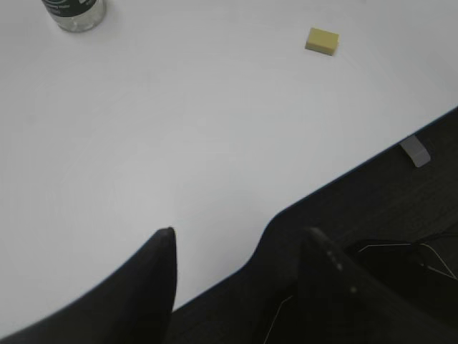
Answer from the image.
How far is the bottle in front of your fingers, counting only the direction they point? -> 30.0 centimetres.
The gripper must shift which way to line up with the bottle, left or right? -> Left.
